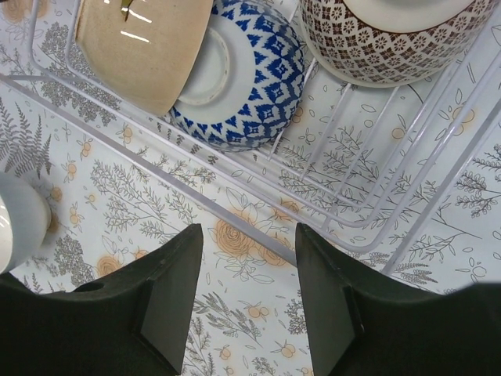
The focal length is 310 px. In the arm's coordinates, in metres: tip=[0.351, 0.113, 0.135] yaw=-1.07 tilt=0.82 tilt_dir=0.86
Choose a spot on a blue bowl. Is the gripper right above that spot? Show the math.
Blue bowl: at (251, 107)
Where the gripper would land: (300, 198)
Error right in the image ≈ -0.021 m
Error up in the image ≈ 0.067 m
Image right, in the arm's axes = (cos(yaw), sin(yaw)) = (cos(-1.07), sin(-1.07)) = (0.480, -0.877)
Image up, in the arm's axes = (-sin(yaw), cos(yaw)) = (0.877, 0.480)
Move = error right × image right + error up × image up = -0.021 × (0.480, -0.877) + 0.067 × (0.877, 0.480) = (0.049, 0.051) m
Target = tip + move = (0.351, 0.113) + (0.049, 0.051) = (0.400, 0.164) m
Length of the move = √(0.049² + 0.051²) = 0.071 m
Lined up (within 0.02 m)? 0.071 ≥ 0.02, so no
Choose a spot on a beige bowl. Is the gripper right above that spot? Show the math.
Beige bowl: at (374, 43)
Where the gripper would land: (300, 198)
Error right in the image ≈ 0.053 m
Error up in the image ≈ 0.095 m
Image right, in the arm's axes = (cos(yaw), sin(yaw)) = (cos(-1.07), sin(-1.07)) = (0.480, -0.877)
Image up, in the arm's axes = (-sin(yaw), cos(yaw)) = (0.877, 0.480)
Move = error right × image right + error up × image up = 0.053 × (0.480, -0.877) + 0.095 × (0.877, 0.480) = (0.109, -0.001) m
Target = tip + move = (0.351, 0.113) + (0.109, -0.001) = (0.460, 0.112) m
Length of the move = √(0.109² + (-0.001)²) = 0.109 m
Lined up (within 0.02 m)? 0.109 ≥ 0.02, so no
